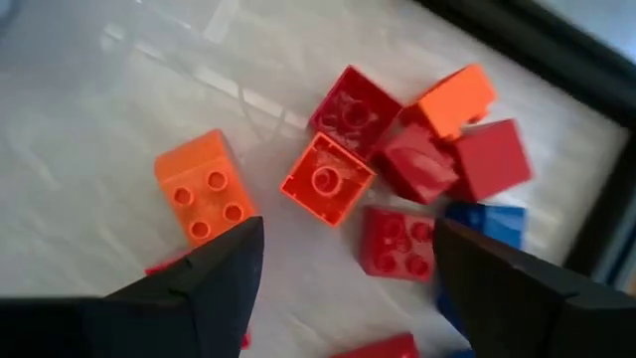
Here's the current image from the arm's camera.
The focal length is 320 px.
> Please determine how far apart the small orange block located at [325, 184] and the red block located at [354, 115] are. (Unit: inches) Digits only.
1.3
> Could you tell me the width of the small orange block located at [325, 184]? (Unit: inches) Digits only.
1.2
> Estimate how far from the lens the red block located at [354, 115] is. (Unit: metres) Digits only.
0.148
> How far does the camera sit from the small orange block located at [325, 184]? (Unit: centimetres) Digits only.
14.5
